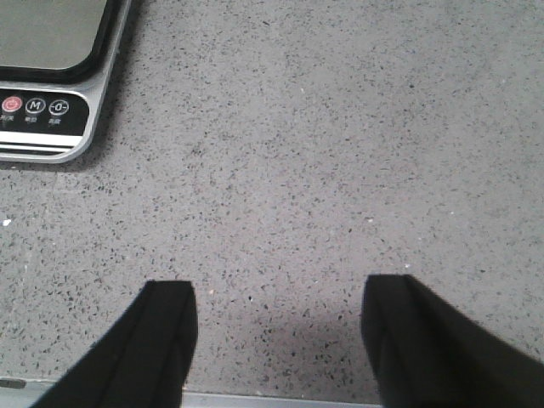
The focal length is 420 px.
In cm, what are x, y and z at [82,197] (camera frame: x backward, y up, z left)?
(-26.3, -0.2, 11.6)

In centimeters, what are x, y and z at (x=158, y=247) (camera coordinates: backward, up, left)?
(-25.0, -3.2, 6.6)

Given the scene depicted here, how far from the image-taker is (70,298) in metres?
0.234

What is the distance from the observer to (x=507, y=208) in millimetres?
276

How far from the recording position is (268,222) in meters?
0.262

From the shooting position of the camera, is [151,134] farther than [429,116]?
No

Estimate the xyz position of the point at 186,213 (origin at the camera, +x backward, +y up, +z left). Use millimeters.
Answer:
(-261, -12, 52)

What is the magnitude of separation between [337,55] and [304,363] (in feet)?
0.755

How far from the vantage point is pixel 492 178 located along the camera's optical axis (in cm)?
28.7

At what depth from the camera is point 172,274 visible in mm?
243

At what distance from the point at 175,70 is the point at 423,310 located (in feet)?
0.899

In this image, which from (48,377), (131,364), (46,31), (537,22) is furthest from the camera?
(537,22)

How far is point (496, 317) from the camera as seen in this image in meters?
0.242

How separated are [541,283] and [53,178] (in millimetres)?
307

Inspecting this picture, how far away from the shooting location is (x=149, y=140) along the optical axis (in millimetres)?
285

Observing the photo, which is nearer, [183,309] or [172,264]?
[183,309]

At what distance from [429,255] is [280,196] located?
9.9 cm

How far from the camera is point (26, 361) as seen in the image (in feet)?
0.715

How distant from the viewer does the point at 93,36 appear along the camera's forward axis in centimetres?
27.8

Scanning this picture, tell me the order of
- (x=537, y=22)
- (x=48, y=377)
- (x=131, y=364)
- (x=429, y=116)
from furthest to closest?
(x=537, y=22) → (x=429, y=116) → (x=48, y=377) → (x=131, y=364)

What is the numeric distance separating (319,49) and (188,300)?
0.916ft

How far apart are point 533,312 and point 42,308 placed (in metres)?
0.277

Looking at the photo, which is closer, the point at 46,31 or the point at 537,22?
the point at 46,31
